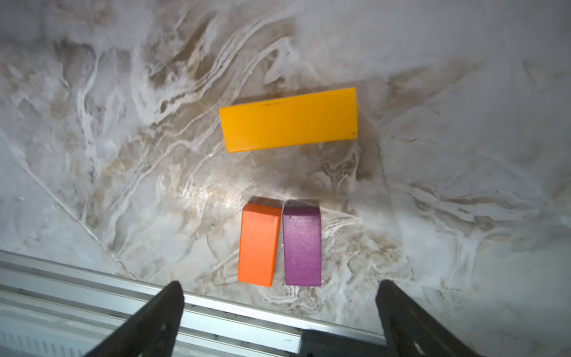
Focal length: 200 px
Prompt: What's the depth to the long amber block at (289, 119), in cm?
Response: 13.2 centimetres.

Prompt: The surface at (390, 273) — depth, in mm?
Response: 166 millimetres.

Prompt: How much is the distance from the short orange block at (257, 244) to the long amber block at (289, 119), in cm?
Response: 9.2 centimetres.

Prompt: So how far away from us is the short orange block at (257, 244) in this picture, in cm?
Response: 15.7 centimetres.

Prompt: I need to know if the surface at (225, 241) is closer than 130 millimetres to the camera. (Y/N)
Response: N.

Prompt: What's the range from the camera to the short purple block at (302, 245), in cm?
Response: 15.4 centimetres.

